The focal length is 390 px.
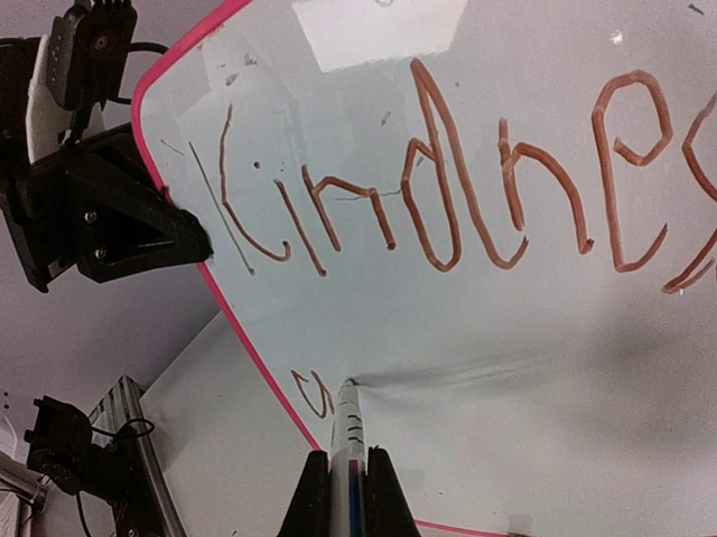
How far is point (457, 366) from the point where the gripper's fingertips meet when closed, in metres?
0.06

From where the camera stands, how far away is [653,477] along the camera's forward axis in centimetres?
11.5

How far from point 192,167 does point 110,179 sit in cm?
4.9

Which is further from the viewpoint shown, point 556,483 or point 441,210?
point 556,483

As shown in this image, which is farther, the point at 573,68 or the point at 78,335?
the point at 78,335

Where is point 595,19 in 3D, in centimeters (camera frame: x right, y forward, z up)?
(5.6, 6.3, 5.7)

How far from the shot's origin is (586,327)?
0.10m

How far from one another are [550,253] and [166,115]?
5.76 inches

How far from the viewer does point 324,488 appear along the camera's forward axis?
7.5 centimetres

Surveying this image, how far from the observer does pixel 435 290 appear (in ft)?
0.40

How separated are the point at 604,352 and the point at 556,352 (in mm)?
16

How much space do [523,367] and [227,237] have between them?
0.407ft

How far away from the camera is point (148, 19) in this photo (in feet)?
1.36

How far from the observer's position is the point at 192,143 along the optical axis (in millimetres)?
137

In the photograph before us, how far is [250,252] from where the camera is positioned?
0.501 feet

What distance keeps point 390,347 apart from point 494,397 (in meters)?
0.04

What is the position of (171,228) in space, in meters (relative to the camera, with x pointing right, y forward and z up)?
(-0.078, 0.157, 0.018)

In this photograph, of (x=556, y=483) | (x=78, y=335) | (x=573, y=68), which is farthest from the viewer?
(x=78, y=335)

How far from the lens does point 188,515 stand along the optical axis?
33.4 centimetres

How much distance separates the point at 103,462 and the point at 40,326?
0.756 feet

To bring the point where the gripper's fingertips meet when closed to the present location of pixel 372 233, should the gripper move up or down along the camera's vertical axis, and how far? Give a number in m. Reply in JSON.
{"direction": "up", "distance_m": 0.063}

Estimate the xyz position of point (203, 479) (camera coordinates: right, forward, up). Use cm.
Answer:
(-16.1, 36.1, -23.0)

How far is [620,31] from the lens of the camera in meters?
0.06

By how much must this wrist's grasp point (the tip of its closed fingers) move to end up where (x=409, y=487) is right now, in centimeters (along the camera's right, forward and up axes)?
(3.2, 10.4, -7.4)

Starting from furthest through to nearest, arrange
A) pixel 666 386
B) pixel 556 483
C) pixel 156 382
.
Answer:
pixel 156 382 > pixel 556 483 > pixel 666 386

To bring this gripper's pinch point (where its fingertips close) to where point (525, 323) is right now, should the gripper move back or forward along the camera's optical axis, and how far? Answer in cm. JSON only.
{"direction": "forward", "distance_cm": 1.8}

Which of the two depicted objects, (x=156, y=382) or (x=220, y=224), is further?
(x=156, y=382)
